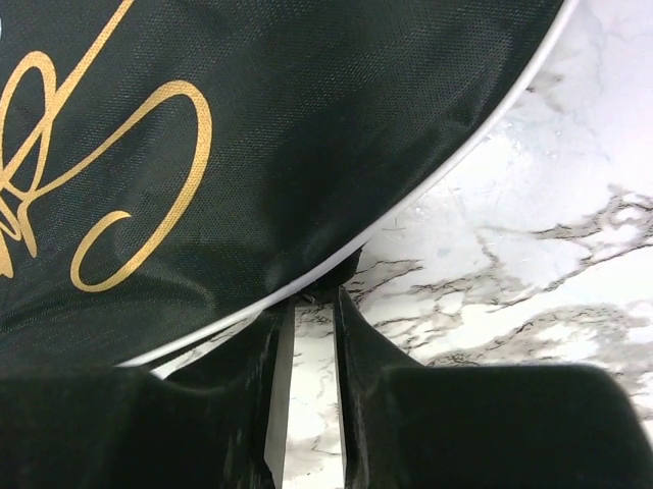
Which lies at a shorter distance from the camera: the surface at (493, 231) or the surface at (105, 58)? the surface at (105, 58)
Depth reading at the surface at (450, 104)? about 10.3 cm
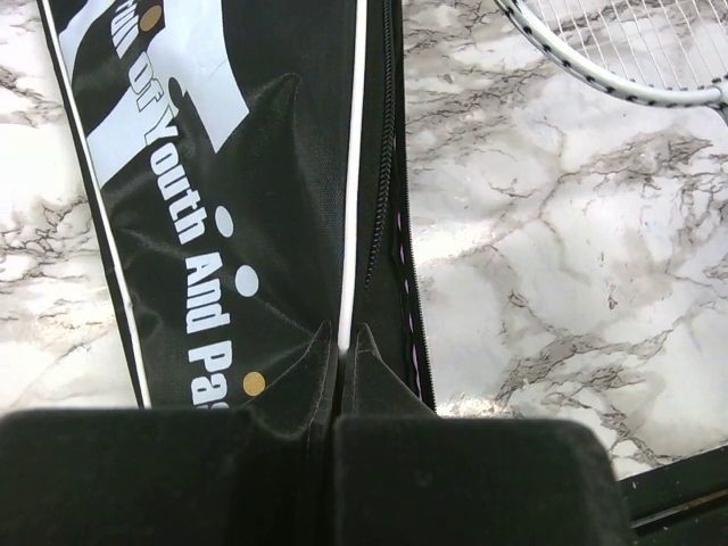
Which lies at a shorter distance from the camera: the surface at (84, 362) or the surface at (661, 411)? the surface at (84, 362)
Depth reading at the surface at (25, 289)? about 22.7 cm
